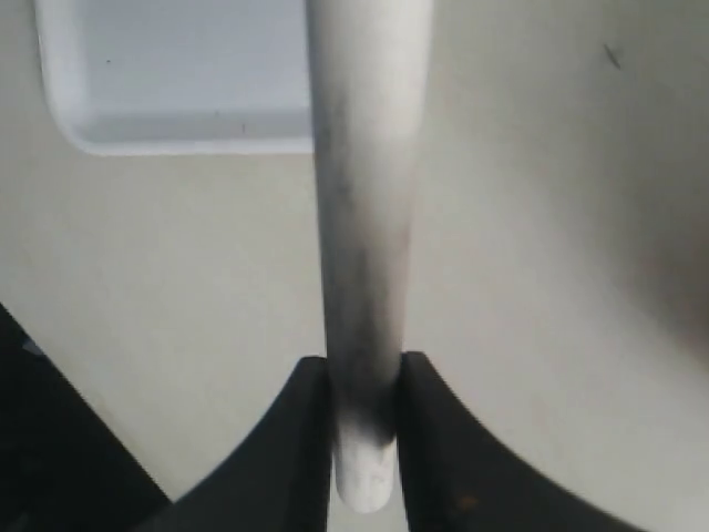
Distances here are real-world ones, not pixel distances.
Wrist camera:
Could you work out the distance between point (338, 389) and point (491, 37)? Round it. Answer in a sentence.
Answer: I'd say 18 centimetres.
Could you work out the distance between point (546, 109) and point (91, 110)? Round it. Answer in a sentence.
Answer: I'd say 23 centimetres.
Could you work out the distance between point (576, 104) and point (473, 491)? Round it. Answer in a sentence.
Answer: I'd say 19 centimetres.
